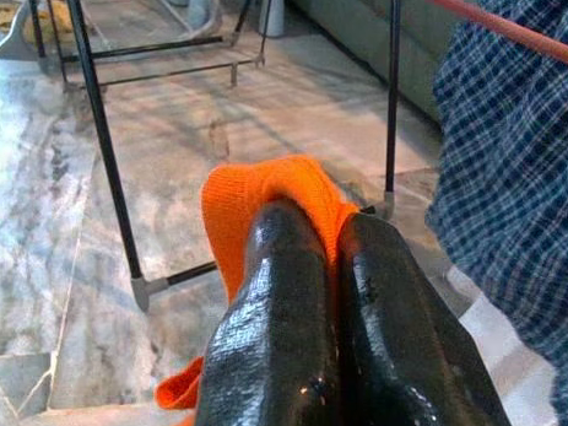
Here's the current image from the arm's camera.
Measured from the camera, the closer of pixel <319, 182> and pixel <394, 124> is pixel <319, 182>.
Measured from the camera, the closer of pixel <469, 199> and pixel <65, 364> is pixel <469, 199>.
Measured from the camera, the closer of pixel <36, 3> and pixel <560, 215> is pixel <560, 215>.
Measured from the camera, pixel <37, 95> is one hundred seventeen centimetres away.
Going straight from pixel <394, 124> to pixel <37, 95> covers eighty-four centimetres.
In the real scene, pixel <36, 3> and pixel <65, 364> are separated by seventy-seven centimetres, point to point.
